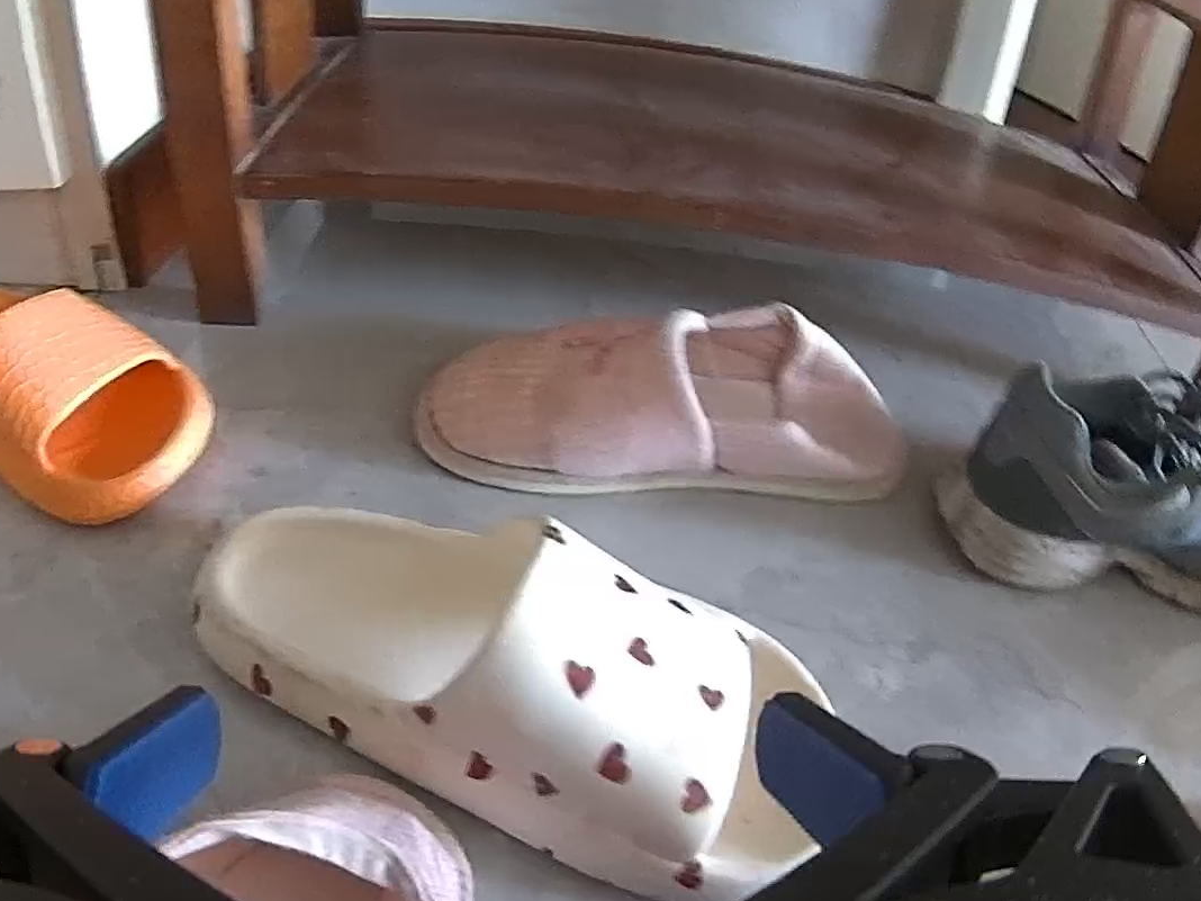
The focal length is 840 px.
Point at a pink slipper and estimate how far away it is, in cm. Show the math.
Pixel: (652, 401)
Edge pixels: (657, 490), (662, 315)
Size in the image = √((662 − 657)² + (490 − 315)²) = 175 px
Physical size ≈ 8.1 cm
Distance from the camera = focal length × physical size / size in the image = 840 × 8.1 / 175 = 38.9 cm
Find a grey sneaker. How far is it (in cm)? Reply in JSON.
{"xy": [1101, 477], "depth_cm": 31.1}
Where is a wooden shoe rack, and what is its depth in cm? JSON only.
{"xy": [676, 129], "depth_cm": 46.5}
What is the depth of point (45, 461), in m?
0.35
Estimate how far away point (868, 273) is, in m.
0.55
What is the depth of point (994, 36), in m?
0.59
